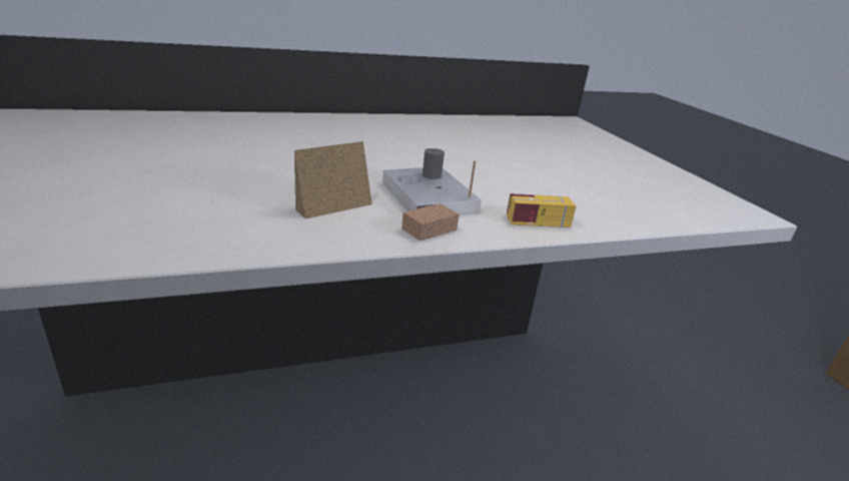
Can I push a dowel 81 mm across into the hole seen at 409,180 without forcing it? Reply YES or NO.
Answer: NO
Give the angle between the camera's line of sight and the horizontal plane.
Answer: 28 deg
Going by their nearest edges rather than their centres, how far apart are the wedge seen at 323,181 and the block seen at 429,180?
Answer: 44 mm
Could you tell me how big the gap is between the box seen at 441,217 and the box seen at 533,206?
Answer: 89 mm
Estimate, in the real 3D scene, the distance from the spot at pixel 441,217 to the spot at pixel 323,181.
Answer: 174 mm
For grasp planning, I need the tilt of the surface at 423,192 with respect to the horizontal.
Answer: 0 deg
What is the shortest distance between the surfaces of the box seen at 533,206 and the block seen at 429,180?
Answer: 42 mm
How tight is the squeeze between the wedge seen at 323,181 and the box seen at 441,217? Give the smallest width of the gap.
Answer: 86 mm
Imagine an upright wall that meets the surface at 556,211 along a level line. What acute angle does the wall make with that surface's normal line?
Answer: 90 deg
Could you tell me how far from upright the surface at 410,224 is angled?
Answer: 1 deg
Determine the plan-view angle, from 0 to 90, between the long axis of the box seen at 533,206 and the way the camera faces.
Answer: 82 deg
